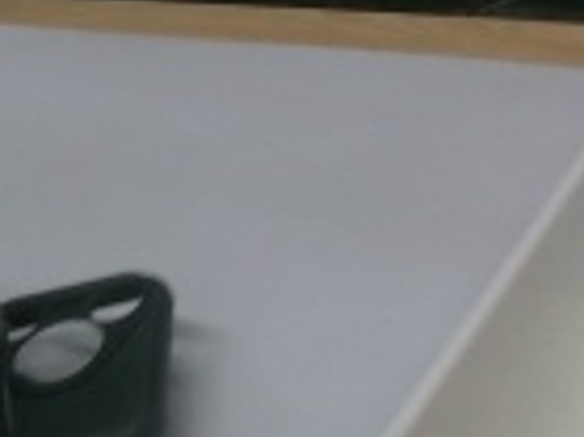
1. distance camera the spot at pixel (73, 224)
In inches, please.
About 15.7 in.
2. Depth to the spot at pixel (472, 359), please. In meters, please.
Roughly 0.157 m from the viewpoint.
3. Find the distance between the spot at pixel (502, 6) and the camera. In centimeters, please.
Maybe 210.8 cm.
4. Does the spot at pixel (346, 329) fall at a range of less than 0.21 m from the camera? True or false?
false
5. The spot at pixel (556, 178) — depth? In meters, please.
It's roughly 0.368 m from the lens.
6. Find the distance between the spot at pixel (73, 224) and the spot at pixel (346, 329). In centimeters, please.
My estimate is 14.8 cm.
